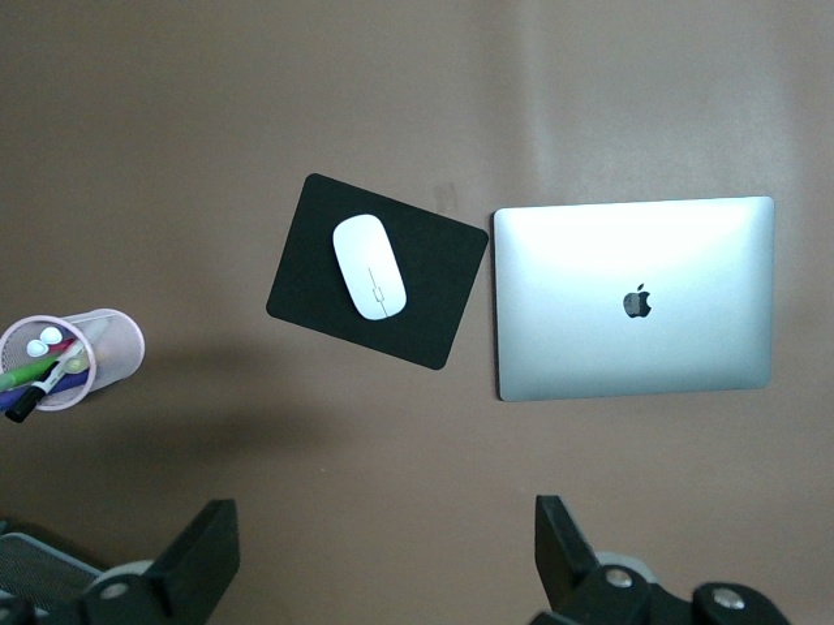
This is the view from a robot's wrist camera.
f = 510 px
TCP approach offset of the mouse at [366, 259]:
0.369 m
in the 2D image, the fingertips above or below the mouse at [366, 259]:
below
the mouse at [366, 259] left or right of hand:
left
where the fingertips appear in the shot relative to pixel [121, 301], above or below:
below
